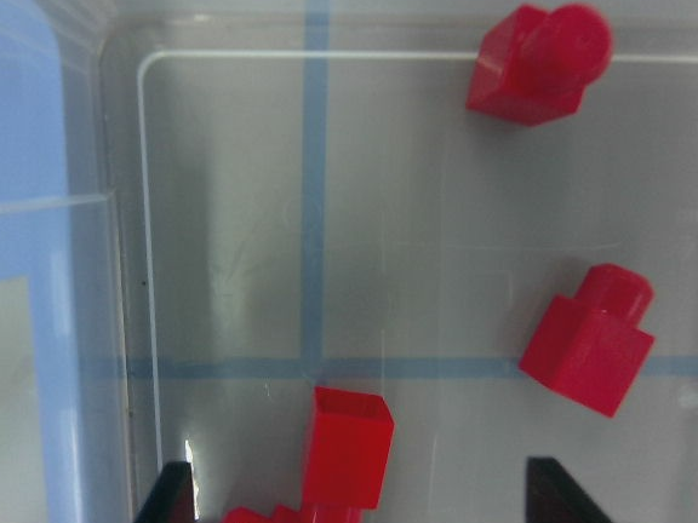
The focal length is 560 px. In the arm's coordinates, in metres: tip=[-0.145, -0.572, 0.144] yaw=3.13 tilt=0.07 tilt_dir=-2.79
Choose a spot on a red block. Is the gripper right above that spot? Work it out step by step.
Red block: pixel (347, 446)
Spot straight below the gripper: (323, 362)
Gap right in the picture ≈ 0.007 m
Gap up in the picture ≈ -0.028 m
Picture right, in the arm's axes = (cos(yaw), sin(yaw)) = (cos(3.13), sin(3.13)) = (-1.000, 0.012)
Picture up, in the arm's axes = (-sin(yaw), cos(yaw)) = (-0.012, -1.000)
Move = gap right * picture right + gap up * picture up = 0.007 * (-1.000, 0.012) + (-0.028) * (-0.012, -1.000) = (-0.007, 0.028) m
New position = tip + move = (-0.145, -0.572) + (-0.007, 0.028) = (-0.152, -0.544) m
Distance to move = sqrt((-0.007)^2 + 0.028^2) = 0.029 m
Lined up (within 0.02 m)? 0.029 >= 0.02, so no
